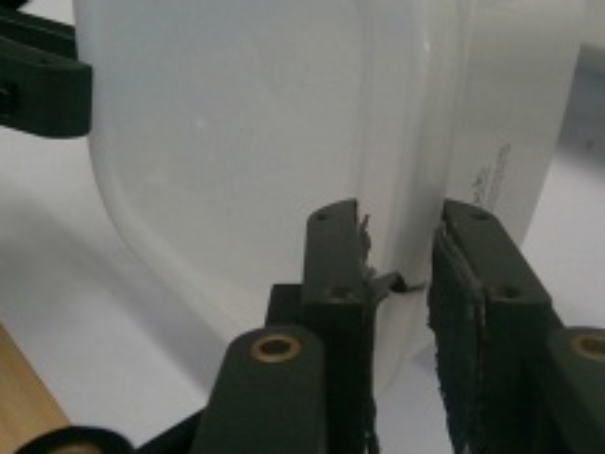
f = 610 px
Give me the depth of the spot at pixel (129, 179). (Unit: mm) Digits only.
Answer: 201
Give me the depth of the spot at pixel (561, 293). (Unit: mm) Digits only.
Answer: 199
Give me the depth of the spot at pixel (294, 107). (Unit: mm) Digits only.
Answer: 134
